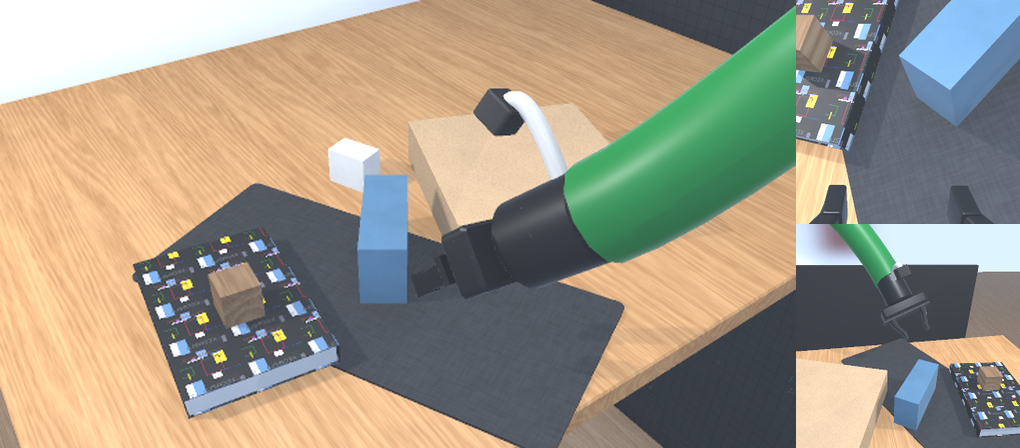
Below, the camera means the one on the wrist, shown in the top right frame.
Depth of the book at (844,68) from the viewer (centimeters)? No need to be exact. 26
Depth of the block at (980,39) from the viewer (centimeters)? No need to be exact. 19
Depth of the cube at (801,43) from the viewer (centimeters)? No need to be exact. 23
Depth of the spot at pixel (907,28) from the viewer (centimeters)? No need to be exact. 29
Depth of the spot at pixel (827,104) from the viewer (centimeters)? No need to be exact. 25
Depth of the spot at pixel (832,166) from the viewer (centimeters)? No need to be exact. 25
